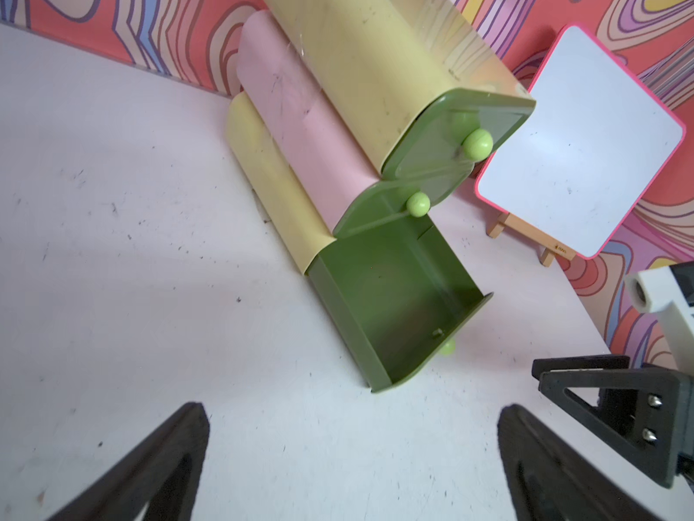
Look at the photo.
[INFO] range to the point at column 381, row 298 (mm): 359
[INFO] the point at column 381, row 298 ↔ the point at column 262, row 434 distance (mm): 186
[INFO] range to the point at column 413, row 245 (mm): 430
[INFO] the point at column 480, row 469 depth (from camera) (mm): 306
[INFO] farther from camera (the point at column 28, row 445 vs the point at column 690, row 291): point at column 690, row 291
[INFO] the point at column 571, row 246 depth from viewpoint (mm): 575
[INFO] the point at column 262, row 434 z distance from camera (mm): 237
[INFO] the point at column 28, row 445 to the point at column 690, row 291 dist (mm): 460
